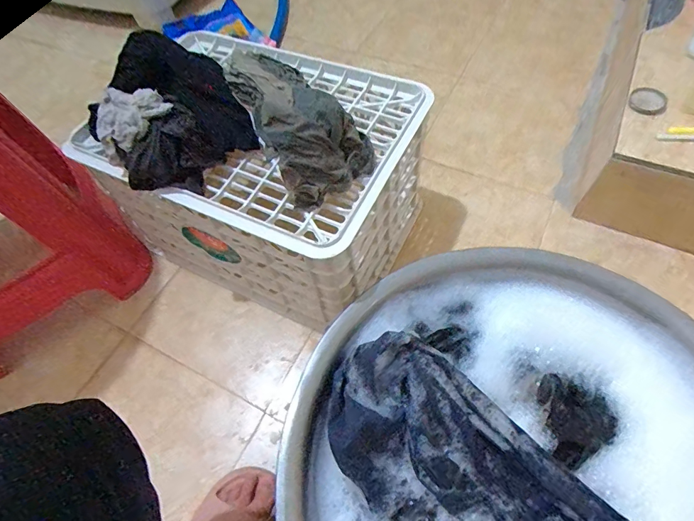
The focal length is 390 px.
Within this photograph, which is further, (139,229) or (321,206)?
(139,229)

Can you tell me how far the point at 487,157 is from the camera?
0.86 m

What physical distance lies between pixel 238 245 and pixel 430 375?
33.1cm

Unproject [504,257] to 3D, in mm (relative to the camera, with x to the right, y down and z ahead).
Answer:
(223, -5, 557)

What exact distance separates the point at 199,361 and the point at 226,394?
0.08 m

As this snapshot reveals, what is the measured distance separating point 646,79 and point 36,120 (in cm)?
159.8

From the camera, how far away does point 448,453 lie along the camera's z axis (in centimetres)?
44.7

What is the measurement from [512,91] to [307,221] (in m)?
0.75

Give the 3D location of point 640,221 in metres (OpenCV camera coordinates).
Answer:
(0.529, -0.070, 0.710)

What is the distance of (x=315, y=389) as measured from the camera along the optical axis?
48.8 cm

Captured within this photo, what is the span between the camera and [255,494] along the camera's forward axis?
534 millimetres

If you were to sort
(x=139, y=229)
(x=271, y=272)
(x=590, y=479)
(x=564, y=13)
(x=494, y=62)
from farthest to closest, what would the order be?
(x=564, y=13) → (x=494, y=62) → (x=139, y=229) → (x=271, y=272) → (x=590, y=479)

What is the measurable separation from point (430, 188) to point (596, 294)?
0.37 metres

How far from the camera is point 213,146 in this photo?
0.54 m

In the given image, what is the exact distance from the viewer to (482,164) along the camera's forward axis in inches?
33.43

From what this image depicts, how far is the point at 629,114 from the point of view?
2.204 ft

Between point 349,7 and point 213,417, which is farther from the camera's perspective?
point 349,7

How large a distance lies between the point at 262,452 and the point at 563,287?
1.640 ft

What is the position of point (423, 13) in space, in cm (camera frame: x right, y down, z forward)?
(22.3, -72.2, 115.2)

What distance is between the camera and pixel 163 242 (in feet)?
2.50

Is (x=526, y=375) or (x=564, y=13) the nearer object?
(x=526, y=375)

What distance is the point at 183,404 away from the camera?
0.65m

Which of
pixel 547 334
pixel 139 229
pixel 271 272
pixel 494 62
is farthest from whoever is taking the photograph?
pixel 494 62
